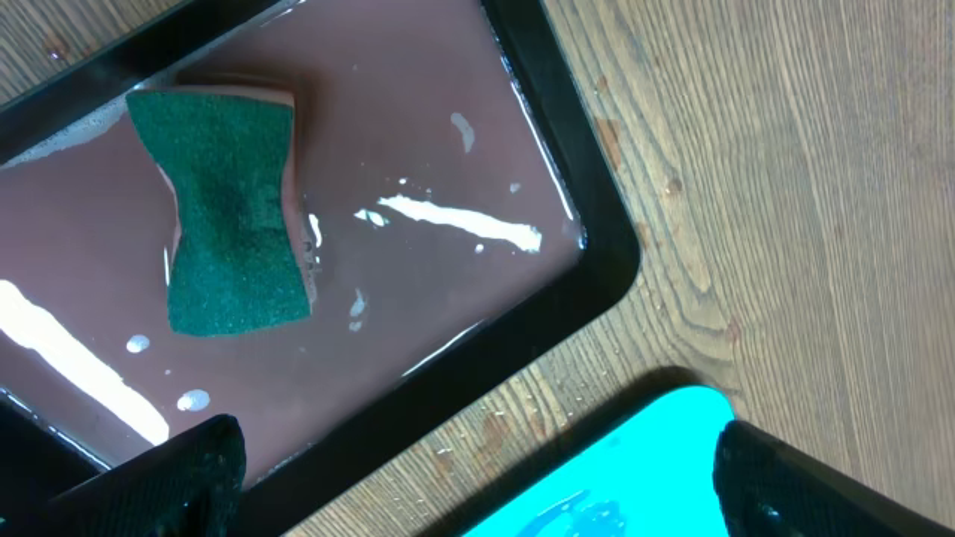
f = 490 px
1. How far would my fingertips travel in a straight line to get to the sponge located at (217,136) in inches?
5.5 inches
